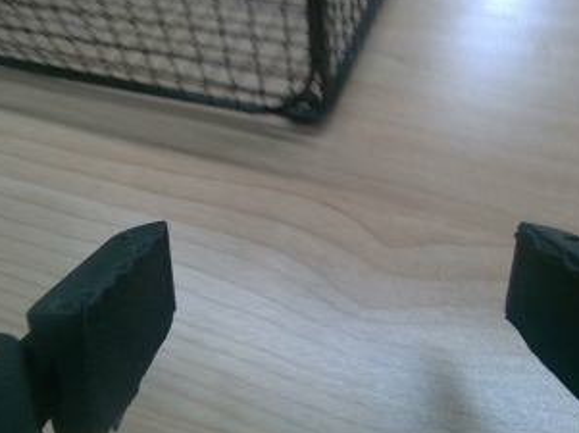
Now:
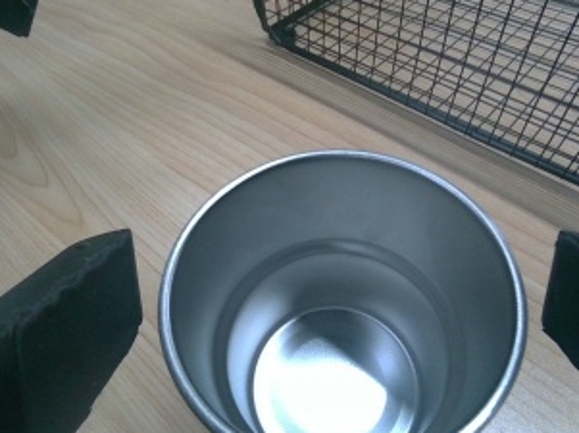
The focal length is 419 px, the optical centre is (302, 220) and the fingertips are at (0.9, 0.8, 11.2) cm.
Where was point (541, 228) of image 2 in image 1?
[104, 145]
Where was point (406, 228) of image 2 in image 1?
out of view
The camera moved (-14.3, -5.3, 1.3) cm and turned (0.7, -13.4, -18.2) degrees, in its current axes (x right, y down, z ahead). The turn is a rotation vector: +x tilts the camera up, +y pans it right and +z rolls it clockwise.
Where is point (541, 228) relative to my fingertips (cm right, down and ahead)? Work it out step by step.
Same point in image 1: (104, 145)
Lens distortion: small
Corrected for the turn = (104, 145) rotated by (-0.7, 13.4, 18.2) degrees = (242, 116)
Disparity in x = 242 − 541 = -299 px
Pixels from centre = 242 − 302 = -60 px
Depth = (focal length × move right − pixels from centre × move ahead) / disparity = (419 × (-14.3) − (-60) × 1.3) / (-299) = (-5991.7 − (-78)) / (-299) = -5913.7 / (-299) = 19.8 cm
Right of the camera = (x − centre x) × depth / focal length = (541 − 302) × 19.8 / 419 = 11.3 cm
Down from the camera = (y − centre y) × depth / focal length = (228 − 220) × 19.8 / 419 = 0.4 cm
From the fingertips = (right, down, depth) − fingertips = (11.3, 0.4, 19.8) − (0.9, 0.8, 11.2) = (10.4, -0.4, 8.6) cm
Would closing now pinch that exact spot? no
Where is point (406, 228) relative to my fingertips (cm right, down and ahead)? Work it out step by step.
Same point in image 1: out of view, so can't triangulate
Depth ≈ 12.4 cm
Right of the camera = (x − centre x) × depth / focal length = (406 − 302) × 12.4 / 419 = 3.1 cm
Down from the camera = (y − centre y) × depth / focal length = (228 − 220) × 12.4 / 419 = 0.2 cm
From the fingertips = (right, down, depth) − fingertips = (3.1, 0.2, 12.4) − (0.9, 0.8, 11.2) = (2.2, -0.6, 1.2) cm
Would closing now pinch that exact spot? maybe
